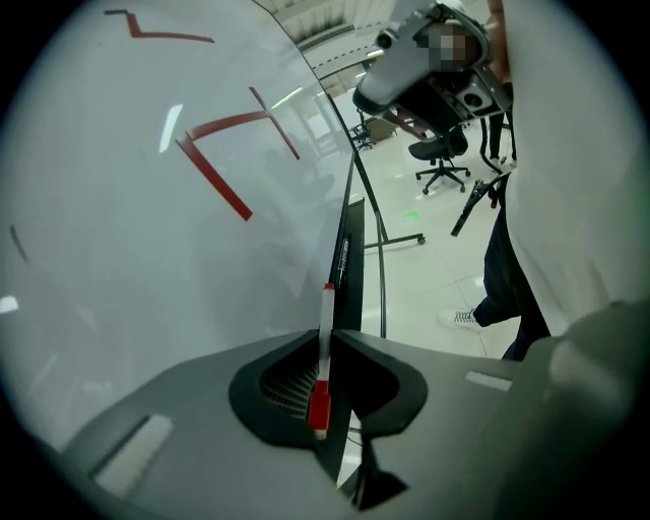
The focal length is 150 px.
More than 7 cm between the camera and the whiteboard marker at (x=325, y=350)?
yep
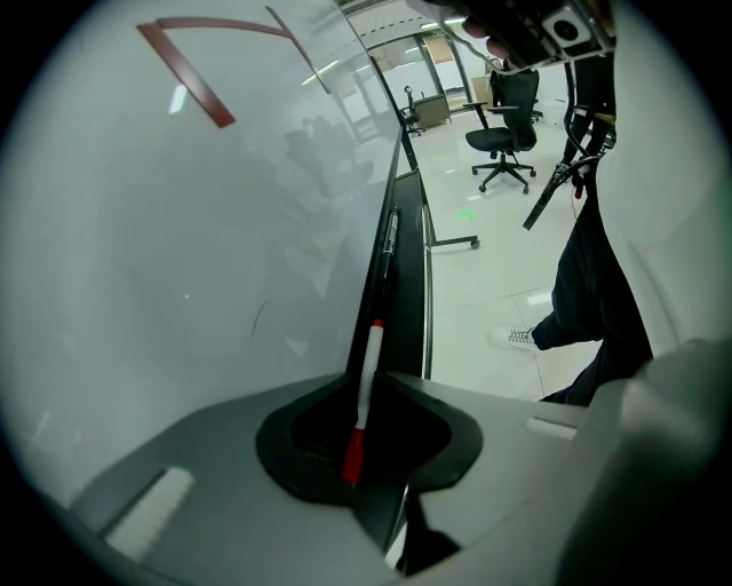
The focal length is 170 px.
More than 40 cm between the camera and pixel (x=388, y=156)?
nope
